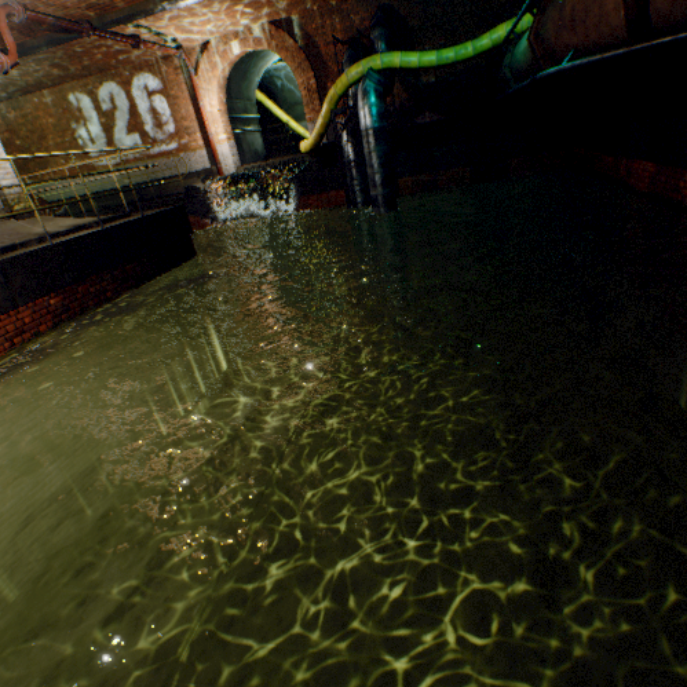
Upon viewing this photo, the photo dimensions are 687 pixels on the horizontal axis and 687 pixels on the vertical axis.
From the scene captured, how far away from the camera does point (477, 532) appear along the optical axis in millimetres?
6945

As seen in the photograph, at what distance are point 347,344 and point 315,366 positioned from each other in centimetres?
167

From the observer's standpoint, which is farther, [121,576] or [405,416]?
[405,416]

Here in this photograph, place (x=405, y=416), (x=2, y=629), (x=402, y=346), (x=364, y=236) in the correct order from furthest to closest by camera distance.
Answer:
(x=364, y=236) > (x=402, y=346) > (x=405, y=416) > (x=2, y=629)

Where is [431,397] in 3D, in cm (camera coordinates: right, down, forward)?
(222, 136, 1090)

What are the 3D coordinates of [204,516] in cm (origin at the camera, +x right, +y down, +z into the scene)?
(-255, 322, 801)

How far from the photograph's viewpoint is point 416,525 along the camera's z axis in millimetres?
7355

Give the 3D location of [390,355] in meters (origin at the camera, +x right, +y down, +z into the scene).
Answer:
(1.44, 0.41, 13.27)

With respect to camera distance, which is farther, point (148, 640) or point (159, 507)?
point (159, 507)

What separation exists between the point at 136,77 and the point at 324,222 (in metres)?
8.93

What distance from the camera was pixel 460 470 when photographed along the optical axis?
27.1 feet

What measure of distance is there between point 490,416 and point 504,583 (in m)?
4.04

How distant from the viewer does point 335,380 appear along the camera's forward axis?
12.3 meters

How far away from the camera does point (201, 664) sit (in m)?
5.71

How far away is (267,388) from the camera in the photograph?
38.8ft

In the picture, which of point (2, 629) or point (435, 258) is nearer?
point (2, 629)

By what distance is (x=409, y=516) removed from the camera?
7.55 m

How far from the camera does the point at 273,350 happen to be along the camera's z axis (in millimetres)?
14907

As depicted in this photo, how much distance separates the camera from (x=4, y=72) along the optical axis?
30.3 ft

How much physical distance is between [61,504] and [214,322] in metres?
5.81

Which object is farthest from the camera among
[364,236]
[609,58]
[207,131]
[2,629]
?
[207,131]

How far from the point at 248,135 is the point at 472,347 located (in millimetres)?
14533

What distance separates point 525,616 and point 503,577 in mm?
639
